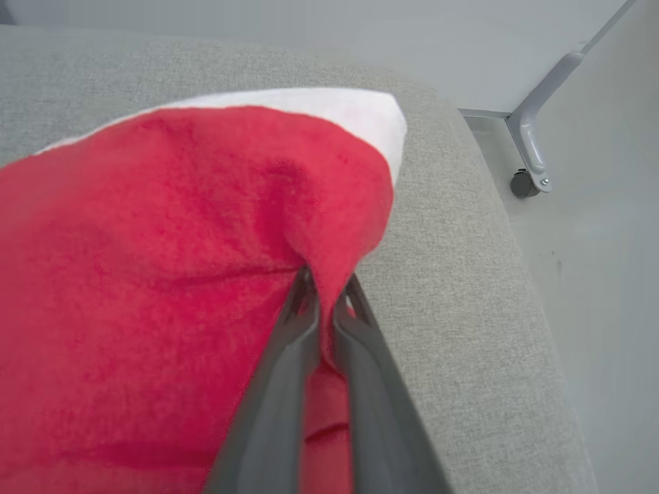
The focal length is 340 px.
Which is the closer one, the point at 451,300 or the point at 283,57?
the point at 451,300

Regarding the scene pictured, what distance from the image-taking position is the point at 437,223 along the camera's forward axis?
0.751ft

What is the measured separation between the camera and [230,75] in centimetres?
23.4

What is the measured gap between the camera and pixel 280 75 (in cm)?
24.9

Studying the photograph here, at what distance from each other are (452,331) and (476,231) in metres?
0.080

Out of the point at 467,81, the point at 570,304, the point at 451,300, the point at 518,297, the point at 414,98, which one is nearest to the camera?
the point at 451,300

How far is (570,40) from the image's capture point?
0.588 m

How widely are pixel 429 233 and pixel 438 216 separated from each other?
18 mm

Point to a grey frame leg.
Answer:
[550, 88]

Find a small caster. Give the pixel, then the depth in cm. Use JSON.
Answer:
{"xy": [523, 183], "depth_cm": 61.4}

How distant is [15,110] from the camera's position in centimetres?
17.2

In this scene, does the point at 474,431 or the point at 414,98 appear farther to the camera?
the point at 414,98

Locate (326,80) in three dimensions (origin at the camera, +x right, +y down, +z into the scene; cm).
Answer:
(-0.2, -13.1, 26.4)

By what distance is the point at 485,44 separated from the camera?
57.9cm

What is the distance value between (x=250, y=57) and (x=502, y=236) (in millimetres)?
230

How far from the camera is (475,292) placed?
213 millimetres

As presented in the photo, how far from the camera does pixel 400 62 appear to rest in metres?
0.587

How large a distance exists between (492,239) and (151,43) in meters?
0.279

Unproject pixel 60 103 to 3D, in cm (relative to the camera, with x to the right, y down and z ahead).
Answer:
(-15.4, -8.3, 18.2)
